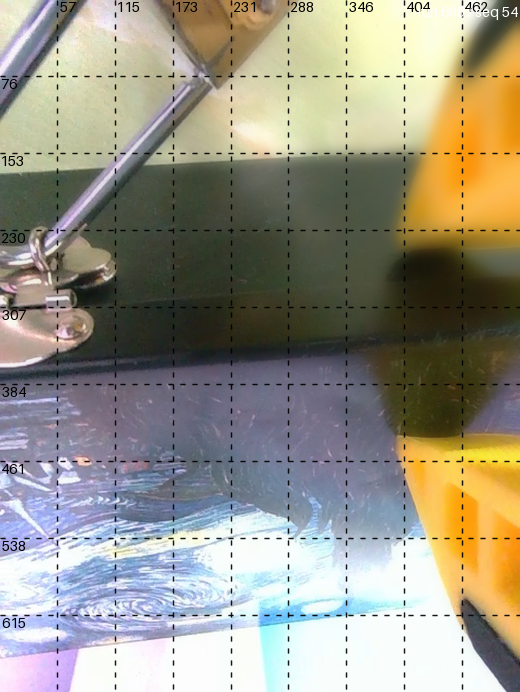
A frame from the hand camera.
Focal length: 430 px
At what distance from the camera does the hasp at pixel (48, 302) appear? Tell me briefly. Its depth is about 7.3 centimeters.
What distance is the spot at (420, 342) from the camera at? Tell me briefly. It's about 7.3 centimeters away.
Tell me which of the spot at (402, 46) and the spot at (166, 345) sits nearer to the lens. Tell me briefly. I'd say the spot at (166, 345).
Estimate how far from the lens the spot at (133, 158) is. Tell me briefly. About 8.0 centimeters.
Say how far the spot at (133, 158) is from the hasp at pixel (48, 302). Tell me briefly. My estimate is 3.1 centimeters.
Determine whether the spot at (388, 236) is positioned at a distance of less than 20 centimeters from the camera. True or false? true
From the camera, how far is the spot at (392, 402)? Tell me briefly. Looks like 8.2 centimeters.
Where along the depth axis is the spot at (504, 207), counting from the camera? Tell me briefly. Depth: 6.4 centimeters.
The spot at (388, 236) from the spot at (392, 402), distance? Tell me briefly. It's about 3.9 centimeters.
